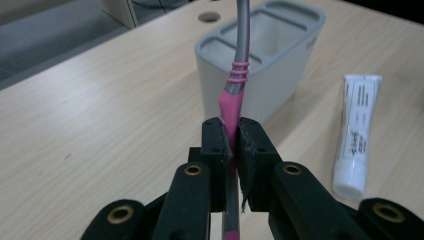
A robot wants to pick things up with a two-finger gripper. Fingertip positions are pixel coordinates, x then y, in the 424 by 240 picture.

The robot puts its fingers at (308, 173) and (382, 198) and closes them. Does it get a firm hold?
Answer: No

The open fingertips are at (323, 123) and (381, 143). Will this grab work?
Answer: Yes

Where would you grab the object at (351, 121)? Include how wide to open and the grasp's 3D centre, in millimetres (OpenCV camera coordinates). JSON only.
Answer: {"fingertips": [[332, 115], [375, 130]], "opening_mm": 51, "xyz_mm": [181, 4, 276]}

